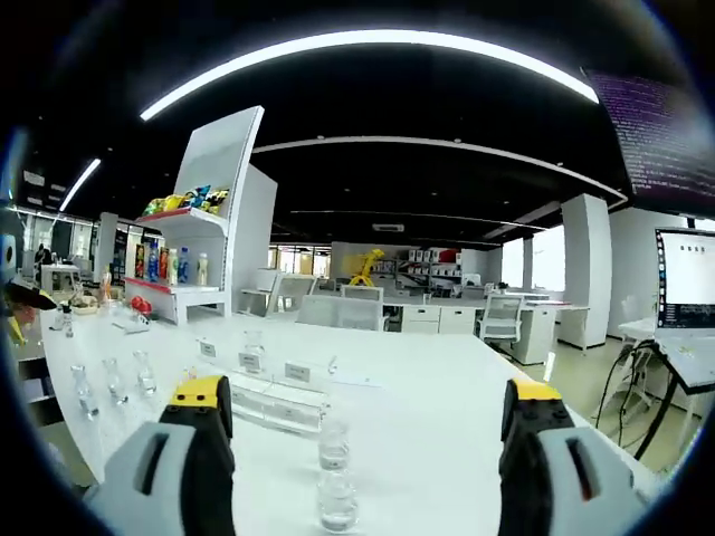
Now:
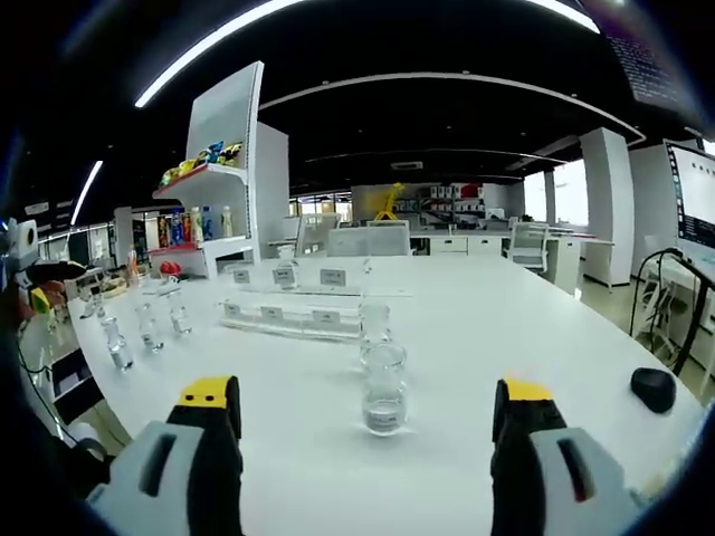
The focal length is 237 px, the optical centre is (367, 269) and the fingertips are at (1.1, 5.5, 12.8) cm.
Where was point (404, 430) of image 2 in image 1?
[355, 530]
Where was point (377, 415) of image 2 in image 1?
[329, 522]
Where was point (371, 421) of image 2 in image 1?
[324, 523]
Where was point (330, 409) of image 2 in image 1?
[286, 503]
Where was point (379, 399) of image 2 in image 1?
[331, 509]
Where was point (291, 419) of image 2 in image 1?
[251, 508]
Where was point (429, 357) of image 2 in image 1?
[385, 460]
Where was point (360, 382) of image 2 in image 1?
[316, 482]
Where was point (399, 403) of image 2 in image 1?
[350, 514]
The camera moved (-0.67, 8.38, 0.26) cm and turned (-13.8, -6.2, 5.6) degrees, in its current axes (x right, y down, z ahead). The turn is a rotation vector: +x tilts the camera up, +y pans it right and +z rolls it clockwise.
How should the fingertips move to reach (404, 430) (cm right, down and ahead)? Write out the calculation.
Same point in image 1: (355, 530)
Lens distortion: too large to triangulate
Depth ~ 19.5 cm
Right of the camera ~ 3.8 cm
Down from the camera ~ 16.2 cm
Offset = (right, down, depth) - fingertips = (3.8, 16.2, 19.5) - (1.1, 5.5, 12.8) = (2.7, 10.7, 6.7) cm
Is that point where the fingertips would close? no
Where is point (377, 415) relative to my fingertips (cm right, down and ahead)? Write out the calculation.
Same point in image 1: (329, 522)
Lens distortion: too large to triangulate
Depth ~ 18.3 cm
Right of the camera ~ 0.9 cm
Down from the camera ~ 13.2 cm
Offset = (right, down, depth) - fingertips = (0.9, 13.2, 18.3) - (1.1, 5.5, 12.8) = (-0.2, 7.7, 5.5) cm
Is that point where the fingertips would close? no
